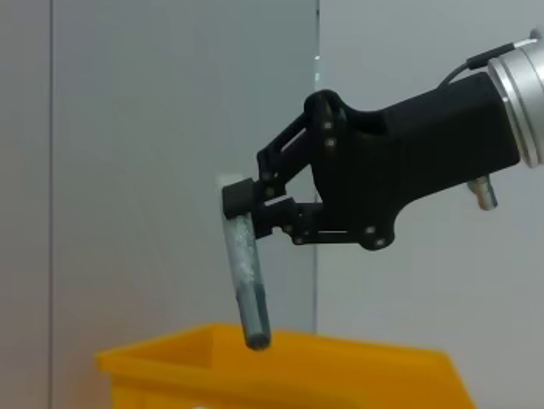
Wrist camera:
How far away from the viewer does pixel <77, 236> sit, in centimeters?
Roughly 64.2 cm.
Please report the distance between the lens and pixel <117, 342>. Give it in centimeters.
Looks like 68.8 cm.
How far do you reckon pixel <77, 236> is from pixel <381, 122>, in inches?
That's roughly 10.2 in.
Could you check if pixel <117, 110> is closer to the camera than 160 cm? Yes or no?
yes
